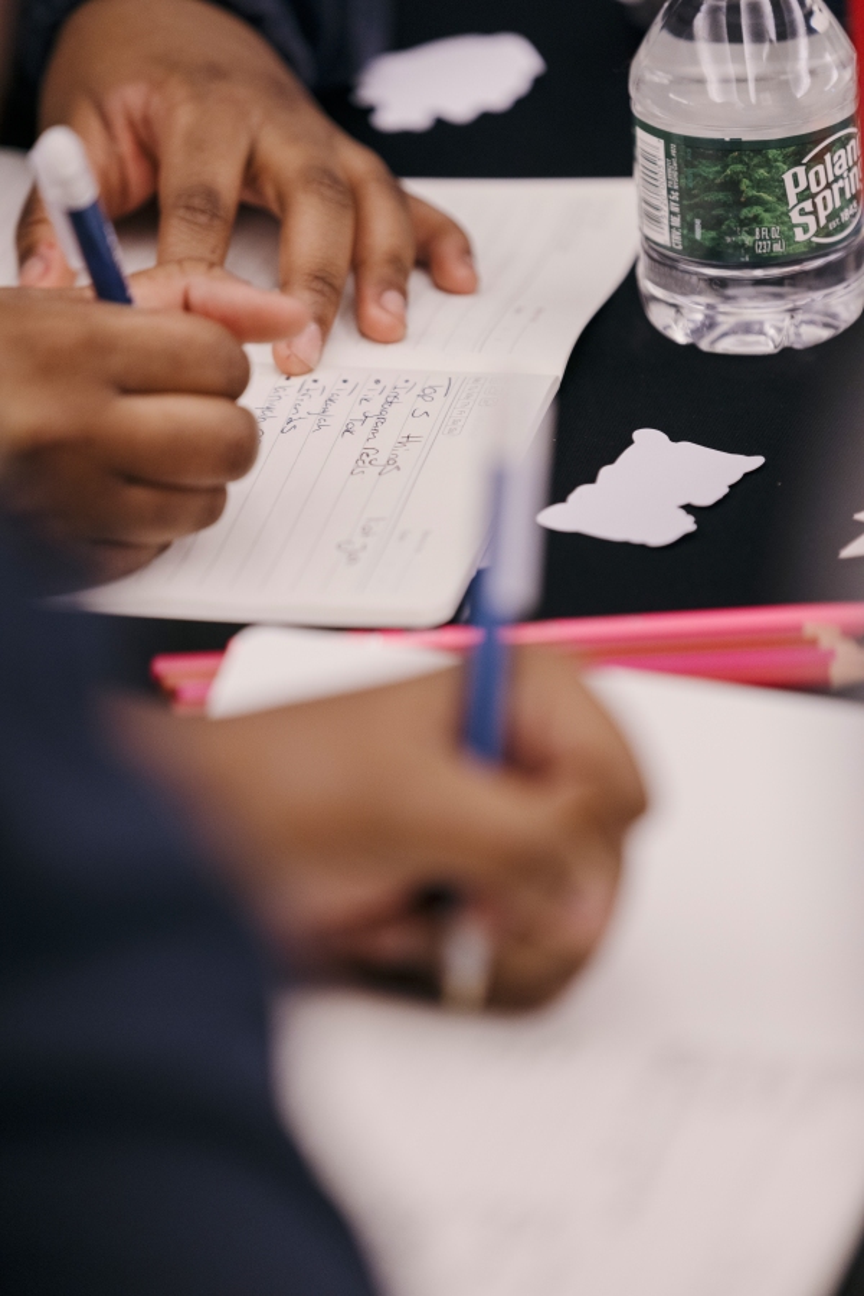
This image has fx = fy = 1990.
The maximum extent of the white paper cutout at (650, 491) is roughly 0.06 m.
Between the blue pen at (491, 678) and the white paper cutout at (650, 491), the one that lies farther from the camera is the white paper cutout.
The true length of the blue pen at (491, 678), not its pixel size, is 0.13 m.
